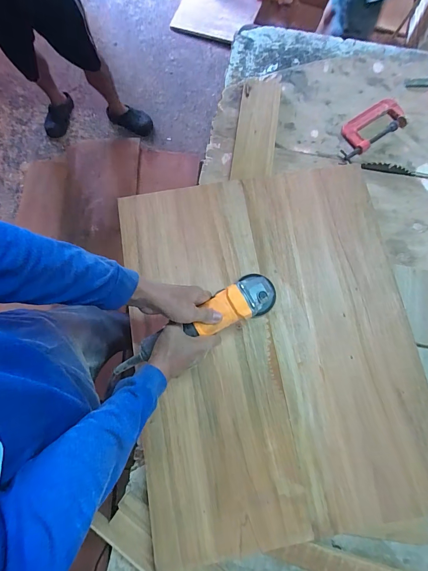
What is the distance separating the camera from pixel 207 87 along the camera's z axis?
176.8cm

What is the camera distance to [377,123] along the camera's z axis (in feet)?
2.441

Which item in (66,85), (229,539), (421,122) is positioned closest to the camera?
(229,539)

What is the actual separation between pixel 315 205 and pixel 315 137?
0.217 meters

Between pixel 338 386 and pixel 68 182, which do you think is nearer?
pixel 338 386

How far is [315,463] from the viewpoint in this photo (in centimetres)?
54.5

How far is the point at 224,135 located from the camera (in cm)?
73.9

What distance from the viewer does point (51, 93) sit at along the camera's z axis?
5.222 ft

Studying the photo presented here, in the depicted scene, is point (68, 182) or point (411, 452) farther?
point (68, 182)

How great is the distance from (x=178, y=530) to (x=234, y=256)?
525 millimetres

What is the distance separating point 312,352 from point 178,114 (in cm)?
164.7

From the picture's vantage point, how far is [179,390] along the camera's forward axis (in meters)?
0.581

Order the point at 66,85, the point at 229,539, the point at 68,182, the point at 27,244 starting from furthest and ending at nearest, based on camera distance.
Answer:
the point at 66,85 → the point at 68,182 → the point at 229,539 → the point at 27,244

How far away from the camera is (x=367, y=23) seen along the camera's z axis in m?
1.183

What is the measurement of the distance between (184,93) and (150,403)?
1.869m

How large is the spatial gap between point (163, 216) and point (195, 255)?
0.124m

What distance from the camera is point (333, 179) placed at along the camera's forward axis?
689 millimetres

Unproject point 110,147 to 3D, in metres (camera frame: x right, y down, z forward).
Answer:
(-0.552, -0.738, 1.563)

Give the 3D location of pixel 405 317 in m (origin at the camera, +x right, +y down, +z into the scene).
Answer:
(0.404, 0.068, 0.616)

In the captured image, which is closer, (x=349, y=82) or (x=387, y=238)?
(x=387, y=238)

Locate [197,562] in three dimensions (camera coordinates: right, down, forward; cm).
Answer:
(-2.9, 48.9, 51.6)

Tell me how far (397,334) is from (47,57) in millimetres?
2253

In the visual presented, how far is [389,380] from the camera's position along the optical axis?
23.26 inches
